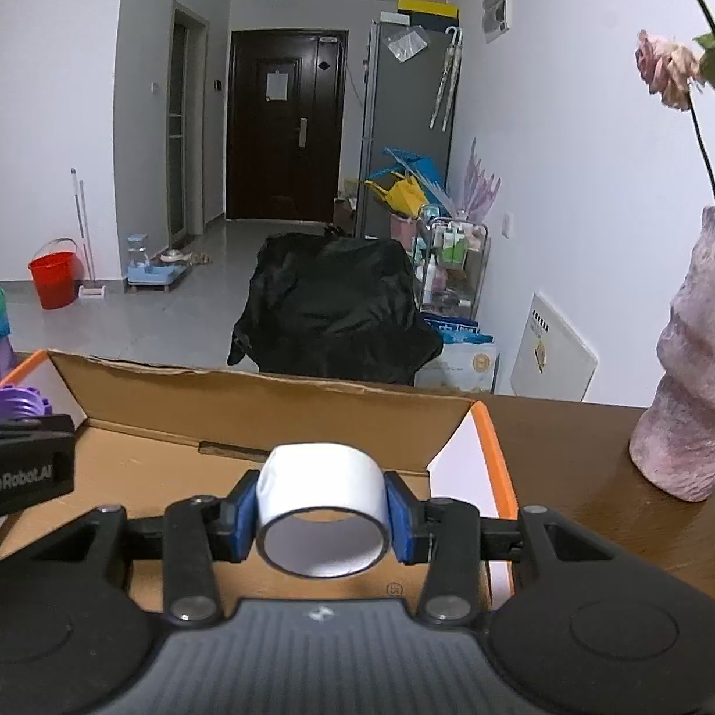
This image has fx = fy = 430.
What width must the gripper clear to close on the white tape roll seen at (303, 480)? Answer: 3.5 centimeters
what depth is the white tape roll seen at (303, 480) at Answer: 11.5 centimeters
